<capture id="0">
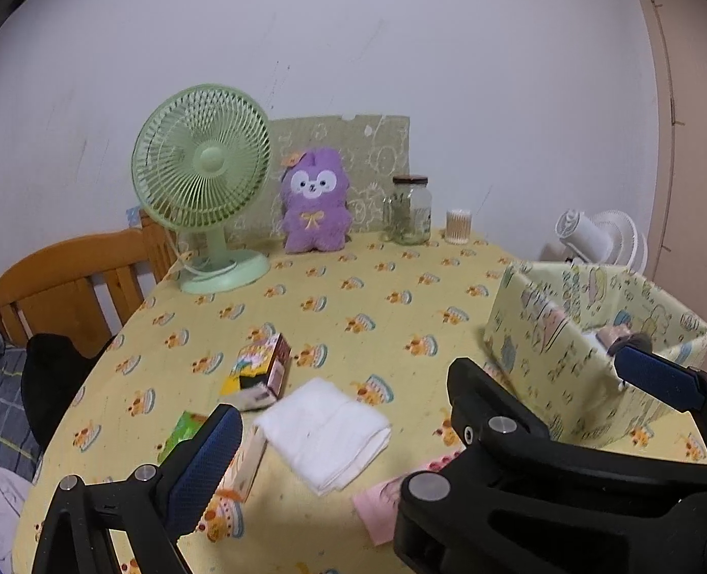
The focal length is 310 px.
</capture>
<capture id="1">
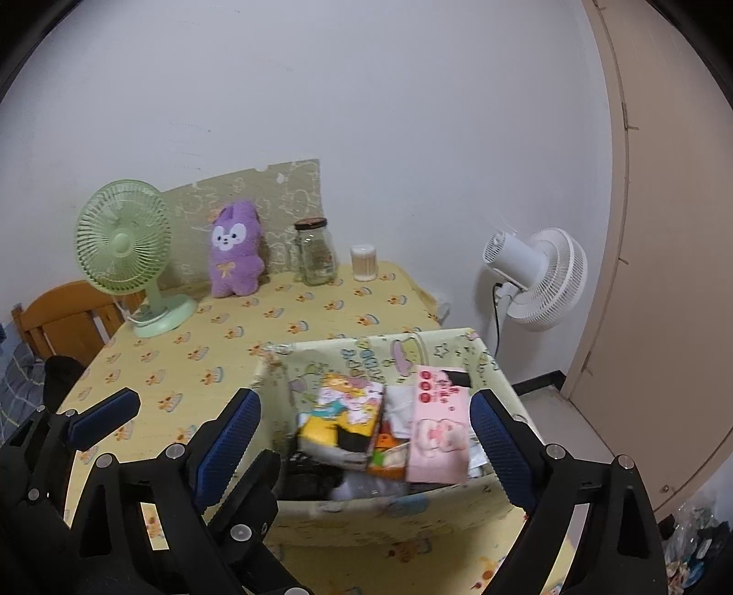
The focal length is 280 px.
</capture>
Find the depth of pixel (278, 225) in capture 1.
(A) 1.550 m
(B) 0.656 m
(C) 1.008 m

B

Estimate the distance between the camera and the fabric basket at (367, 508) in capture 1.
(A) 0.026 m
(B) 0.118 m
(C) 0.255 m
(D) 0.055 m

B

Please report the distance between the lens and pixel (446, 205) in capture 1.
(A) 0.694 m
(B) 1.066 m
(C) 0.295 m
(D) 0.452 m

A

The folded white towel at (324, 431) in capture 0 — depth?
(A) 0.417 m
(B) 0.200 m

B

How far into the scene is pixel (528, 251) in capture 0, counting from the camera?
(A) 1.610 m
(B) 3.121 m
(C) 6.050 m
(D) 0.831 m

D

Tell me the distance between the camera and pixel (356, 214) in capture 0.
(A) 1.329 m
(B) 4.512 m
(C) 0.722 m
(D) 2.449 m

C

